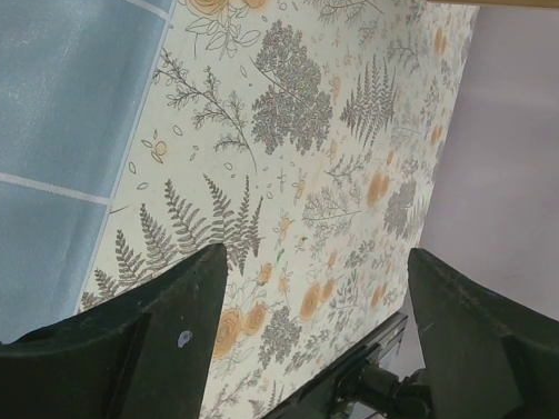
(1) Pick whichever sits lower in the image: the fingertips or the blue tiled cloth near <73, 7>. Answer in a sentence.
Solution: The fingertips are lower in the image.
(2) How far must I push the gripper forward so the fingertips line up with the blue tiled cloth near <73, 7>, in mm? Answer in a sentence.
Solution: The forward offset of the blue tiled cloth near <73, 7> from the gripper's fingertips along the tool axis is 78 mm.
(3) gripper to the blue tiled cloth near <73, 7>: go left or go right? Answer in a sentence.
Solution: To bring the tool in line with the blue tiled cloth near <73, 7>, nudge it left.
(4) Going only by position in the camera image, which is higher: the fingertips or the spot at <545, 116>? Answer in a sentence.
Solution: The spot at <545, 116> is higher in the camera image.
